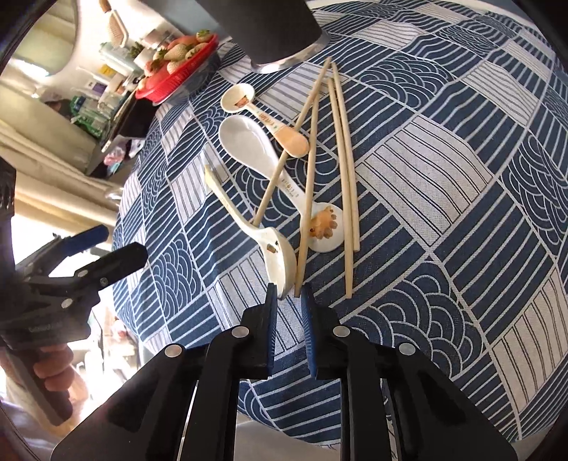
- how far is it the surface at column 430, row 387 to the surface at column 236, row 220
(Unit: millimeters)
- around 156mm
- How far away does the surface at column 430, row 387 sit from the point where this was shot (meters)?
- around 0.046m
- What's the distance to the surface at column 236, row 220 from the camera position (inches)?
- around 6.4in
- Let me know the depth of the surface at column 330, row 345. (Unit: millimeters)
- around 73mm
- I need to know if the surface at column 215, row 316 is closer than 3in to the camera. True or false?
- false
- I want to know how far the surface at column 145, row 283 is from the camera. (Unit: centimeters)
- around 21.9cm
